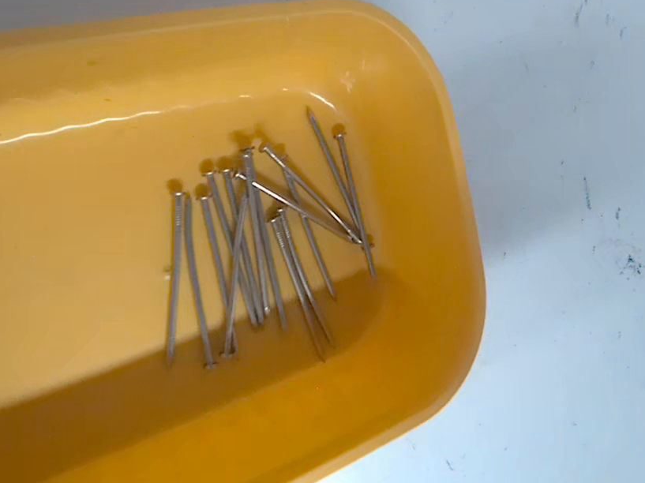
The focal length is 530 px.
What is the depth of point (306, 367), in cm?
27.0
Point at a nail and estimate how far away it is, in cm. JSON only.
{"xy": [355, 207], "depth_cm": 27.7}
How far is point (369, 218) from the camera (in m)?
0.283
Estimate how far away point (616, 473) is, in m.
0.384
